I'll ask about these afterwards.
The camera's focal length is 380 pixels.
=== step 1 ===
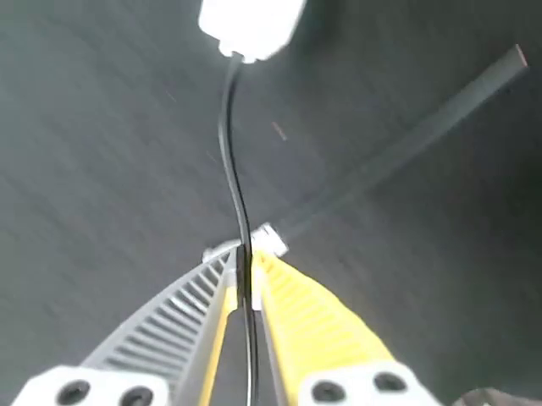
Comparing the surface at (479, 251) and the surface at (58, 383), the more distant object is the surface at (479, 251).
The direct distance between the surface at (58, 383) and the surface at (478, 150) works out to 187 millimetres.
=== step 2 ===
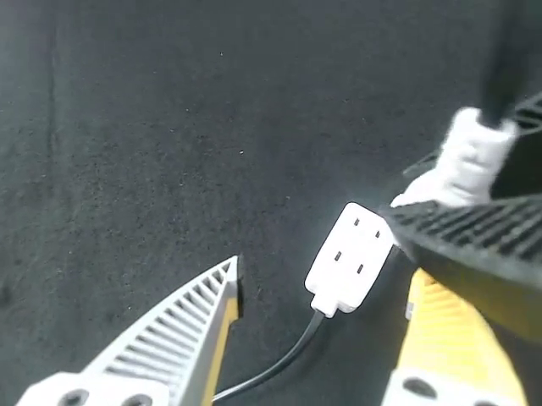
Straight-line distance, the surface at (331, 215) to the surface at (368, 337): 68 millimetres.
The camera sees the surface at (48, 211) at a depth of 234 millimetres.
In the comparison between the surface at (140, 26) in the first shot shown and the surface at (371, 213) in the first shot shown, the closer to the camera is the surface at (140, 26) in the first shot shown.
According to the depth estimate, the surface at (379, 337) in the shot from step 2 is 193 millimetres from the camera.
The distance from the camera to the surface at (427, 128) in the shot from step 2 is 250 millimetres.
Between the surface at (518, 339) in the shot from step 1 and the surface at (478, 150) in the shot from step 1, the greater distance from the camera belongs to the surface at (518, 339) in the shot from step 1.
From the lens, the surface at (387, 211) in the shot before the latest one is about 196 millimetres away.
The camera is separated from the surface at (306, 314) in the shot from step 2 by 200 millimetres.
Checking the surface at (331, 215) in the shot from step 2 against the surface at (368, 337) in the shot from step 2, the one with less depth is the surface at (368, 337) in the shot from step 2.
